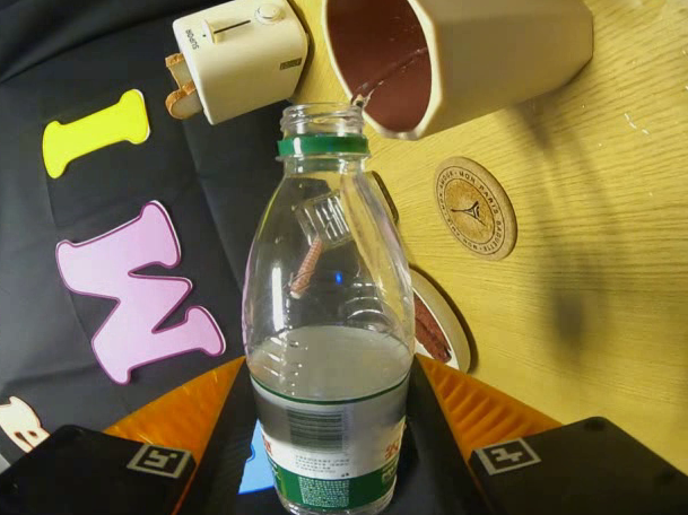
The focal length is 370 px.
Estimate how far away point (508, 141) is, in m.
0.219
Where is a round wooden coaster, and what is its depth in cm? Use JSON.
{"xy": [475, 206], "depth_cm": 28.1}
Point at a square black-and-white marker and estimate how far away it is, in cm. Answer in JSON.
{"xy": [510, 454], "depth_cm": 6.2}
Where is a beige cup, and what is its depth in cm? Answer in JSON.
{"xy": [459, 31], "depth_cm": 9.0}
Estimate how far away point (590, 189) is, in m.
0.173
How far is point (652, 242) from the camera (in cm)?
14.2
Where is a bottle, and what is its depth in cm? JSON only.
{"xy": [329, 277], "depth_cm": 10.6}
